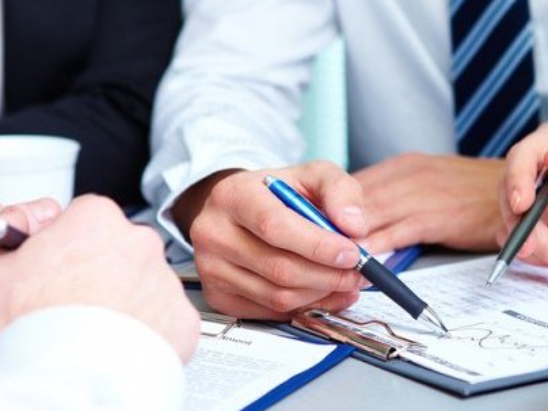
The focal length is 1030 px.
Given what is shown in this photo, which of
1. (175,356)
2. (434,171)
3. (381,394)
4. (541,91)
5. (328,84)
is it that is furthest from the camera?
(328,84)

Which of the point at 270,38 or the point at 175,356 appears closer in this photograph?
the point at 175,356

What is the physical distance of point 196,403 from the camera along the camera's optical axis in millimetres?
613

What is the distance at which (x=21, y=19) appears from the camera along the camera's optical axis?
1290 millimetres

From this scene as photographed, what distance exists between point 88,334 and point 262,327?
0.28m

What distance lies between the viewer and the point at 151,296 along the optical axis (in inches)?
21.5

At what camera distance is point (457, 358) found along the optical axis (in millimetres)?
671

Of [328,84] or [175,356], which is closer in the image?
[175,356]

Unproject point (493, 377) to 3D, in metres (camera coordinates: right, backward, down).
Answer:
(0.14, -0.64, 0.11)

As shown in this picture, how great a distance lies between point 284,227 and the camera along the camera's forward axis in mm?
751

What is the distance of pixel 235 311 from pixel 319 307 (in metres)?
0.06

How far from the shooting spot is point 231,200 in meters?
0.80

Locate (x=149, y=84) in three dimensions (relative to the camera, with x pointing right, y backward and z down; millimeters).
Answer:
(-158, -1328, -154)

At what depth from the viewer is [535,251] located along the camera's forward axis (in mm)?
845

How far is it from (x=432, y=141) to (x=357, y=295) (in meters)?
0.60

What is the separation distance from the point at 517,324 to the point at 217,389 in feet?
0.77

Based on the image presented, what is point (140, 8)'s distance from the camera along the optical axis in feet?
4.48

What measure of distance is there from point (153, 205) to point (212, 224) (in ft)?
1.03

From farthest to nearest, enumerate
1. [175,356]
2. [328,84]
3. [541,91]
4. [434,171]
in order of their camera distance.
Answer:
[328,84] > [541,91] > [434,171] > [175,356]

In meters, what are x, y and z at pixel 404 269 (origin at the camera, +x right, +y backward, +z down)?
(0.11, -0.89, 0.06)

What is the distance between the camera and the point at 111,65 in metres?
1.33

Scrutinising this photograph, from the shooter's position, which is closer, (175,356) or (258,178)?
(175,356)

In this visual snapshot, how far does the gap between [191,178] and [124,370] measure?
495 millimetres
